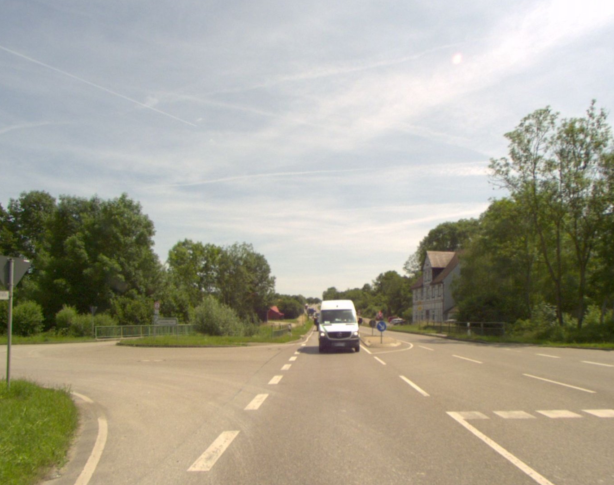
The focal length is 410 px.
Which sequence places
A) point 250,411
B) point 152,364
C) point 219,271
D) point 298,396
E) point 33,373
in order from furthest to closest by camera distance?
point 219,271 > point 152,364 > point 33,373 > point 298,396 > point 250,411

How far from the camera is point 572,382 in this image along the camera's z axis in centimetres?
952

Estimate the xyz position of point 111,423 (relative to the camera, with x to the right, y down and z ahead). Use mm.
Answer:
(-3375, 3102, 6679)

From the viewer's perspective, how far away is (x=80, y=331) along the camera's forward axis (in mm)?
33181

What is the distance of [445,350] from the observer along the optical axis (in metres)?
19.5

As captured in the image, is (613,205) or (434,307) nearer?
(613,205)

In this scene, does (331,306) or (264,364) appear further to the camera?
(331,306)

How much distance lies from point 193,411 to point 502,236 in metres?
36.8

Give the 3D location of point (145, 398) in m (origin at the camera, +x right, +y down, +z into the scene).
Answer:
(-3.62, 3.49, 8.77)

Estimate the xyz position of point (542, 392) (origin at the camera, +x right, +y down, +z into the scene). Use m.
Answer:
(5.12, 3.22, 8.17)

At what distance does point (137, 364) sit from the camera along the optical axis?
15.8 metres

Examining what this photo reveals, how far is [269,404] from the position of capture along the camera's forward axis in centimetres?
782

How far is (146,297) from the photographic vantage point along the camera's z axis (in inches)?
1613

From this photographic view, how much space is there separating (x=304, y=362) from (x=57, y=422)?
1068 cm

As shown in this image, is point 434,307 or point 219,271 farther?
point 434,307

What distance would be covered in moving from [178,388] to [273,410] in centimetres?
379

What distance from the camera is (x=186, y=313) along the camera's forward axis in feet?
144

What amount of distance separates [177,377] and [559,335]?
74.2ft

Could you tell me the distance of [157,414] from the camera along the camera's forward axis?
7213mm

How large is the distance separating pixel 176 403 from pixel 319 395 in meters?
3.07

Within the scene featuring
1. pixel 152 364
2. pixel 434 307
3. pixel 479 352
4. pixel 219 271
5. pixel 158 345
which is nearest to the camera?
pixel 152 364

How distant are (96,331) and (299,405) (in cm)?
2970

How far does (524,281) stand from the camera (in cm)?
4319
